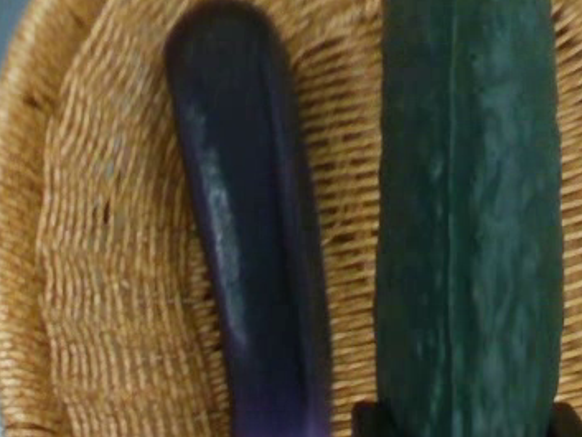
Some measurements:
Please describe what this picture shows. The picture shows a dark purple eggplant and a large dark green cucumber-like vegetable lying side by side in a woven tan basket, with dark gripper tips at the lower edge.
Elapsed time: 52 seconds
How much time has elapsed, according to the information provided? The elapsed time is 52 seconds.
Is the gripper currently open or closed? It appears to be open.
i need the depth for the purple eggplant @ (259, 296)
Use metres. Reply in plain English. Maybe 0.295 metres.
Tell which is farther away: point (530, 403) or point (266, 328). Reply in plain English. That's point (266, 328).
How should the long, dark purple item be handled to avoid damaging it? It should be grasped gently around its middle so that its smooth skin is not bruised.
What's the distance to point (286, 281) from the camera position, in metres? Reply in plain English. That's 0.296 metres.
